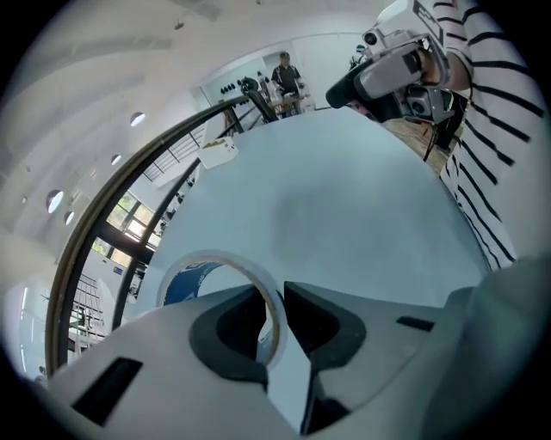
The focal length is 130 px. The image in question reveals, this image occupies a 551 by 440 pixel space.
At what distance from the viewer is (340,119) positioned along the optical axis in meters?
0.487

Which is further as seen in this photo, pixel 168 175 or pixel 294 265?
pixel 168 175

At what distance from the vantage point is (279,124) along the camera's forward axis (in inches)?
26.00

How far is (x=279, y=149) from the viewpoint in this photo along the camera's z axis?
0.450 m

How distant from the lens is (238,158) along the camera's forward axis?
52.9 centimetres

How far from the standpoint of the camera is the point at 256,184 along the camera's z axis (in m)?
0.364

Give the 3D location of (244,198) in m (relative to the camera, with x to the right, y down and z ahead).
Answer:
(-0.080, -0.057, 0.340)

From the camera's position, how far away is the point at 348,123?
0.439 metres

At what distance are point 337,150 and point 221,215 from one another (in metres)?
0.385

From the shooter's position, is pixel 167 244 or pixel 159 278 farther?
pixel 167 244

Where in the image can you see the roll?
[225,257]

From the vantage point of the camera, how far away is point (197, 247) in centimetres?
29.6

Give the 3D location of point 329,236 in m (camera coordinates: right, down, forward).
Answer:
(0.091, 0.028, 0.207)

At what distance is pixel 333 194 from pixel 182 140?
6033mm

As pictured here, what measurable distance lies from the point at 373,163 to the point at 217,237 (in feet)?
1.401

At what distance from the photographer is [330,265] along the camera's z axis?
18.0 centimetres

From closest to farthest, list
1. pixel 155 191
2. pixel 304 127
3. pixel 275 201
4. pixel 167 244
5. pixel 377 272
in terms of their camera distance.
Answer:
1. pixel 377 272
2. pixel 275 201
3. pixel 167 244
4. pixel 304 127
5. pixel 155 191

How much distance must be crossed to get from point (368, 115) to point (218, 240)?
0.363 metres
